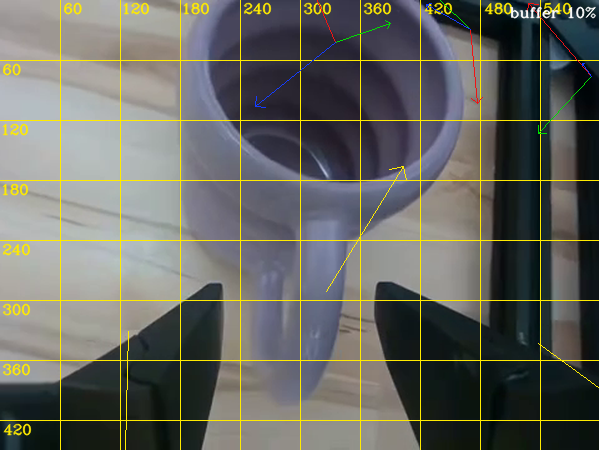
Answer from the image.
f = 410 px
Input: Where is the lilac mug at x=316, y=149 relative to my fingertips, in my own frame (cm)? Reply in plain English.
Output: 1.7 centimetres to the right, 2.1 centimetres up and 10.8 centimetres forward to reach the lilac mug at x=316, y=149.
